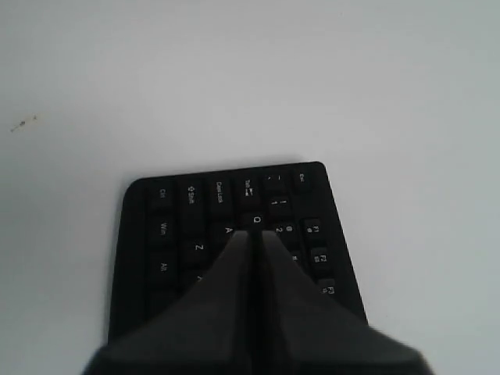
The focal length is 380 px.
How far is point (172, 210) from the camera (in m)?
0.250
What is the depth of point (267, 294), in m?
0.081
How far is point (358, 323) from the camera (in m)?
0.068
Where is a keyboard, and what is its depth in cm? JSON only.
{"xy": [180, 219], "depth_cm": 24.6}
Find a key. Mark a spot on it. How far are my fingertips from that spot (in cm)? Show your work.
Where the fingertips would meet: pixel (254, 279), depth ≈ 12.0 cm
Key: pixel (162, 269), depth ≈ 22.8 cm
Ahead = object depth − fingertip depth = 22.8 − 12.0 = 10.8 cm
Right of the fingertips ≈ -5.3 cm
Down from the fingertips ≈ 2.5 cm
Total distance = √(ahead² + right² + down²) = √(10.8² + (-5.3)² + 2.5²) = 12.3 cm
